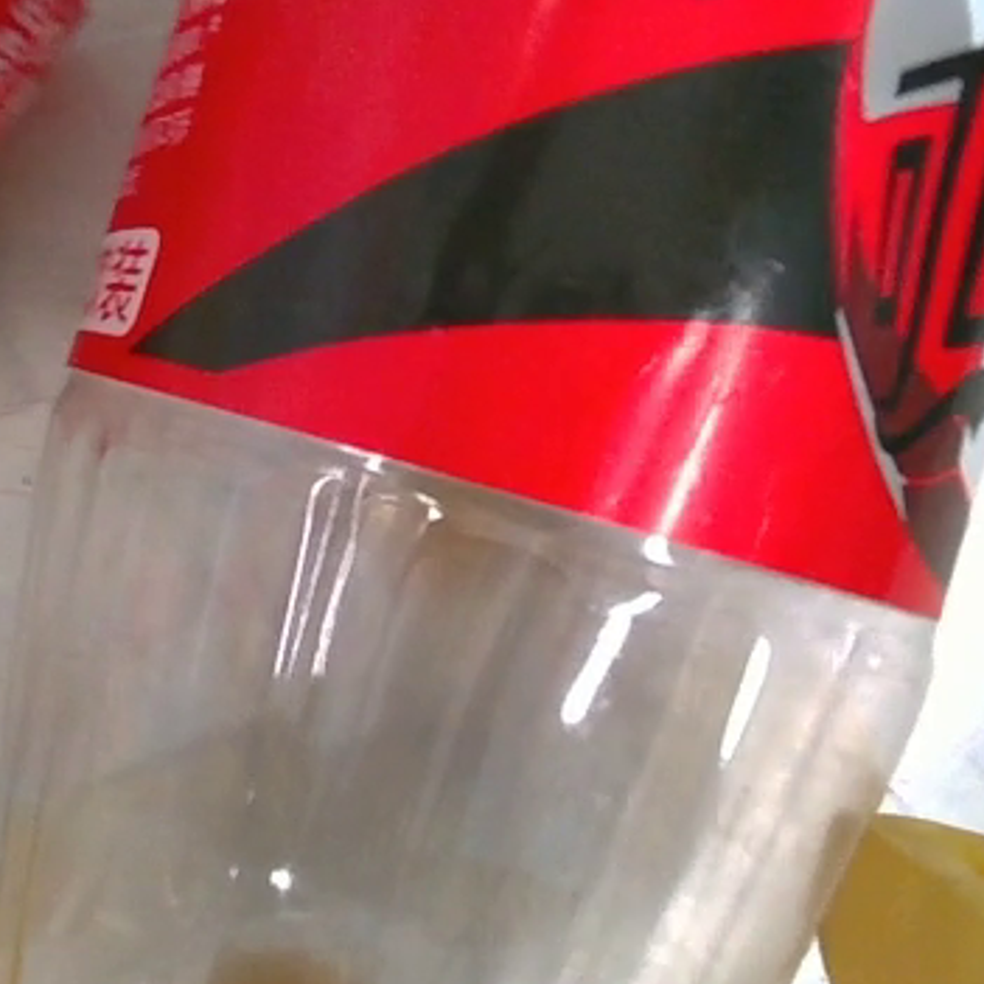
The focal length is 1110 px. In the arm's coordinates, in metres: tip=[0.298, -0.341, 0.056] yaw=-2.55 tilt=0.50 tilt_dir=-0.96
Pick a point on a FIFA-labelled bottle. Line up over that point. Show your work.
FIFA-labelled bottle: pixel (584, 208)
Where the gripper would land: (352, 784)
Error right in the image ≈ 0.012 m
Error up in the image ≈ 0.047 m
Image right, in the arm's axes = (cos(yaw), sin(yaw)) = (cos(-2.55), sin(-2.55)) = (-0.830, -0.558)
Image up, in the arm's axes = (-sin(yaw), cos(yaw)) = (0.558, -0.830)
Move = error right × image right + error up × image up = 0.012 × (-0.830, -0.558) + 0.047 × (0.558, -0.830) = (0.016, -0.046) m
Target = tip + move = (0.298, -0.341) + (0.016, -0.046) = (0.314, -0.387) m
Distance to move = √(0.016² + (-0.046)²) = 0.049 m
Already lined up (within 0.02 m)? 0.049 ≥ 0.02, so no
